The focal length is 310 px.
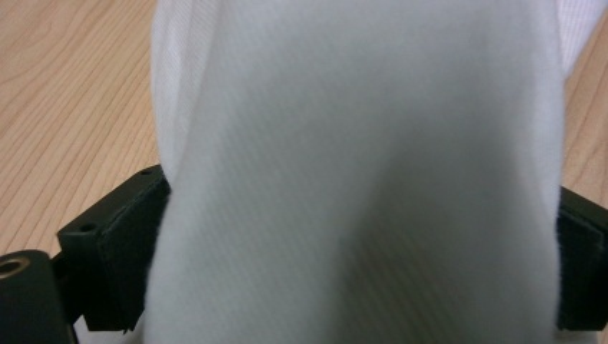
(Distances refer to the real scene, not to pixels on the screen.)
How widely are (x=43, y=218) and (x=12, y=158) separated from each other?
0.03 m

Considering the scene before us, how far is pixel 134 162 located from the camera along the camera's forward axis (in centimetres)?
12.5

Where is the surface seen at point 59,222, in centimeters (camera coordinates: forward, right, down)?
(12.1, -9.6, 2.0)

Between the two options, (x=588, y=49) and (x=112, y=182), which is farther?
(x=112, y=182)

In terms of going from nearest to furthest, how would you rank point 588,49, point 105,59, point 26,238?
point 588,49 < point 26,238 < point 105,59

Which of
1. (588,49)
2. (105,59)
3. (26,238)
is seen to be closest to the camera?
(588,49)

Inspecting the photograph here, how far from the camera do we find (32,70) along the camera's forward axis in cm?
14.4

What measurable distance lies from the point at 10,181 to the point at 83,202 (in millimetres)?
37

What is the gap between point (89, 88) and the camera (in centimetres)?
13.8

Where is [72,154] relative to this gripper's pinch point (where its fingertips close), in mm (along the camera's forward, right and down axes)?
(16, -106, -15)

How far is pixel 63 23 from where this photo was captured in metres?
0.15

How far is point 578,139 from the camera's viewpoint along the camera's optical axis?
10.3cm

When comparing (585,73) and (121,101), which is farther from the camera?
(121,101)

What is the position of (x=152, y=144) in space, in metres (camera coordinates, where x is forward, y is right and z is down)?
(0.127, -0.062, -0.012)

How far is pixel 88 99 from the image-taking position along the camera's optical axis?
0.14 m

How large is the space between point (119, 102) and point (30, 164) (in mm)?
44

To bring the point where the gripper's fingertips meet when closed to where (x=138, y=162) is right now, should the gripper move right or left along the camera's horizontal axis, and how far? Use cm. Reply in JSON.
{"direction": "left", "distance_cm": 7.6}

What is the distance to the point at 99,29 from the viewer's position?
5.79 inches

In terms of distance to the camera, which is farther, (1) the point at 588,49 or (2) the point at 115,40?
(2) the point at 115,40

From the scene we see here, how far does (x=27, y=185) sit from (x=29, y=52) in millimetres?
68

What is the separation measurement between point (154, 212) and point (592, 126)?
0.454ft

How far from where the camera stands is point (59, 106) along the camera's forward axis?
0.14 m

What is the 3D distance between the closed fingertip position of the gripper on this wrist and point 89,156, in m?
0.10

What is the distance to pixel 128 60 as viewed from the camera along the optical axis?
0.459 feet

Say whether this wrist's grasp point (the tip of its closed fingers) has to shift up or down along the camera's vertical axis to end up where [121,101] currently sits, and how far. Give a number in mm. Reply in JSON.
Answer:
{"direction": "up", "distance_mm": 38}

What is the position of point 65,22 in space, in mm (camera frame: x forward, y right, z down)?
(150, -116, -73)
